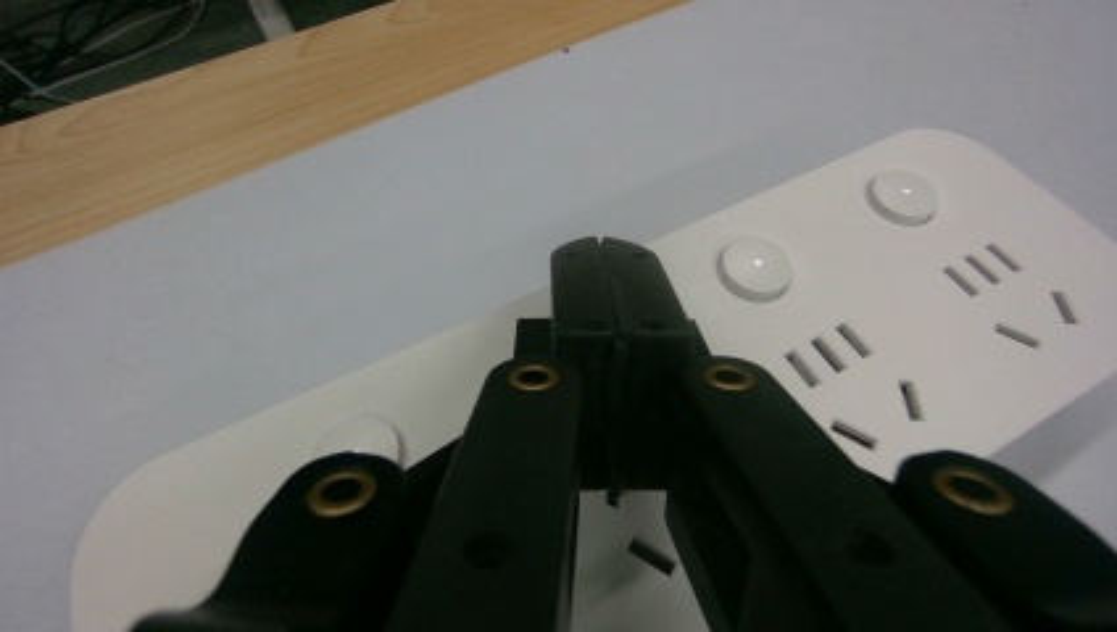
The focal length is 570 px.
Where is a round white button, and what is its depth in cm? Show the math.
Pixel: (902, 193)
Endpoints: (868, 198), (936, 198)
Apparent size = 936 − 868 = 68 px
Real size ≈ 1.5 cm
Distance from the camera = focal length × real size ÷ apparent size = 570 × 1.5 ÷ 68 = 12.6 cm
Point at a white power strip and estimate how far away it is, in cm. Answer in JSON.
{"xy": [902, 280], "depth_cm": 11.8}
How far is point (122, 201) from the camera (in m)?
0.199
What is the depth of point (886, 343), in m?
0.110
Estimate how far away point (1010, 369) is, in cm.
10.7
